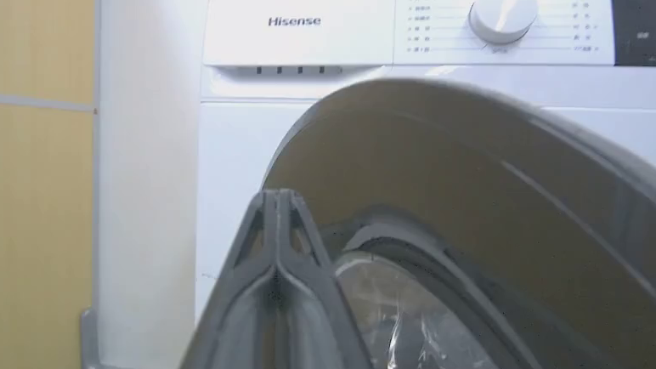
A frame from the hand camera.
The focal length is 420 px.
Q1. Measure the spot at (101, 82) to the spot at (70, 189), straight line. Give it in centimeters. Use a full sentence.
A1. The distance separating the spot at (101, 82) and the spot at (70, 189) is roughly 27.9 cm.

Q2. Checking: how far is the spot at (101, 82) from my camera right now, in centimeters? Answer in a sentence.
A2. The distance between the camera and the spot at (101, 82) comes out to 98.2 cm.

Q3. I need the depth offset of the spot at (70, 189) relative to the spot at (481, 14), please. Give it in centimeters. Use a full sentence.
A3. Measured from the camera, the spot at (70, 189) sits behind the spot at (481, 14) by 55.3 cm.

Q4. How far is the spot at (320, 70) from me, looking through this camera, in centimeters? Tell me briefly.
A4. The spot at (320, 70) is at a depth of 41.5 cm.

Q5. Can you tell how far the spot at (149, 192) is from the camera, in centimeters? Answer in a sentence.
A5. The distance between the camera and the spot at (149, 192) comes out to 99.8 cm.

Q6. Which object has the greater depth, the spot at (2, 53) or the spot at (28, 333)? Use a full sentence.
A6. Depth comparison of the spot at (2, 53) and the spot at (28, 333): the farther is the spot at (28, 333).

